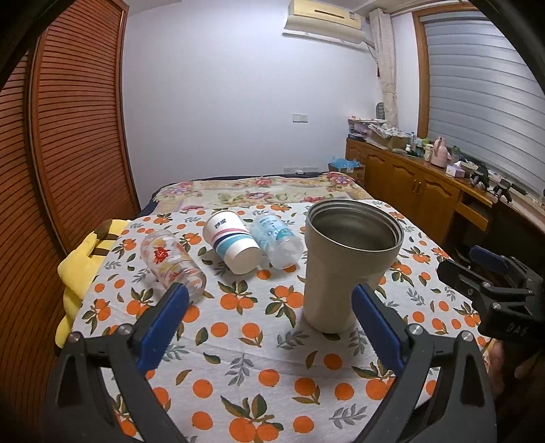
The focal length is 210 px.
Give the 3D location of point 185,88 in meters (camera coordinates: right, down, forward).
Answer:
(-0.858, -1.377, 1.635)

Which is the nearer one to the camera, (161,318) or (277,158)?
(161,318)

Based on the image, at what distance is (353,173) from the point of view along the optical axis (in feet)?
6.338

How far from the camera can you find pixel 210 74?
1619mm

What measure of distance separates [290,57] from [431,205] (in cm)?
193.8

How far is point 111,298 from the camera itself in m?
0.234

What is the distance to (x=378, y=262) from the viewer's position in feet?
0.468

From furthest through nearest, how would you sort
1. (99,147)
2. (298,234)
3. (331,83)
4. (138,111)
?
1. (331,83)
2. (138,111)
3. (99,147)
4. (298,234)

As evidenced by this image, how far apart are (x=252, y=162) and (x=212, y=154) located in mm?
448

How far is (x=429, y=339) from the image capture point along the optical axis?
53 mm

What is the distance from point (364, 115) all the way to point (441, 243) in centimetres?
177.2

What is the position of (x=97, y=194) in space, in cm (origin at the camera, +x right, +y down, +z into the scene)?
(-82.4, -15.4, 73.3)

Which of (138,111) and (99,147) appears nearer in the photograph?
(99,147)

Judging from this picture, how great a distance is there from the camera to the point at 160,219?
0.439 metres

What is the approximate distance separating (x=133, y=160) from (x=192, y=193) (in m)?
1.331

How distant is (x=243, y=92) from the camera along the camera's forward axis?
1.793 m

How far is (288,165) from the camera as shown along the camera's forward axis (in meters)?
2.300

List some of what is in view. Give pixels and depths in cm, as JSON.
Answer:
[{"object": "table", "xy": [259, 382], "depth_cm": 16.6}]
